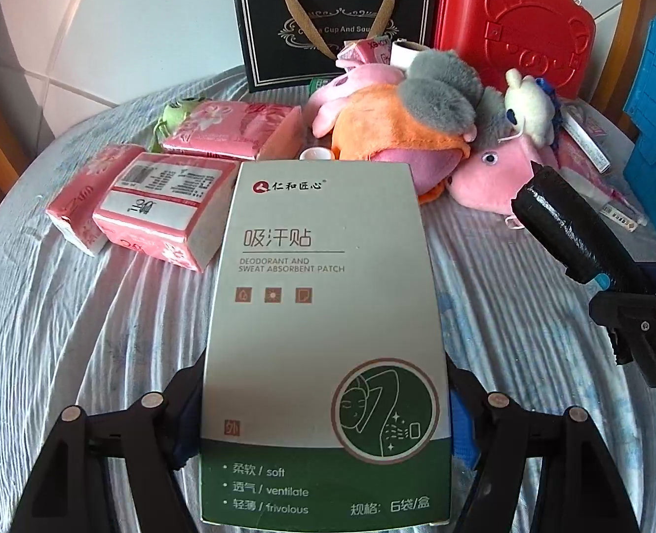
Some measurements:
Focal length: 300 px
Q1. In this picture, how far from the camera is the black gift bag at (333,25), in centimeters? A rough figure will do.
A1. I'd estimate 32 centimeters.

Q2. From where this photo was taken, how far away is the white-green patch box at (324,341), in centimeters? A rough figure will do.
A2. Its depth is about 9 centimeters.

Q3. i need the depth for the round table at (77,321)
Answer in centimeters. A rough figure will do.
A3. The camera is 20 centimeters from the round table at (77,321).

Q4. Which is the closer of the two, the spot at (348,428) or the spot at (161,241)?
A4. the spot at (348,428)

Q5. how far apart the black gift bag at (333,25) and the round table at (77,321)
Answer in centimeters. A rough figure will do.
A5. About 46 centimeters apart.

